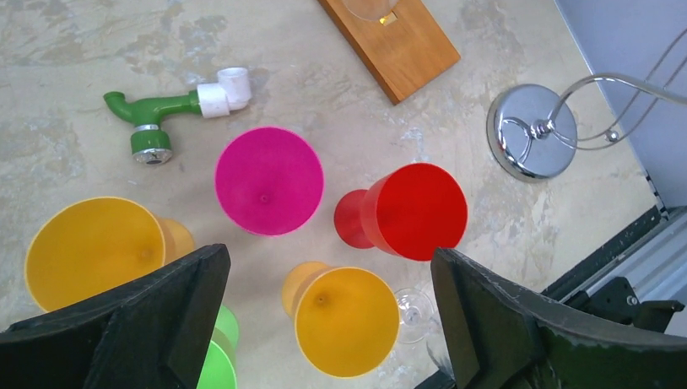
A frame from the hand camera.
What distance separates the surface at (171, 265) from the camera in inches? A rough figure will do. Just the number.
5
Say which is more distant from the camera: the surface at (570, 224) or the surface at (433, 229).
surface at (570, 224)
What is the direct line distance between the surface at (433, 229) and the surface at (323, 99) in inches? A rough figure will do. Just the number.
9
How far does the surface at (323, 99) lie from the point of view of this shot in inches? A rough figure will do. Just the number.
18
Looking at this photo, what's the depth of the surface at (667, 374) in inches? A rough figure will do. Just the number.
2
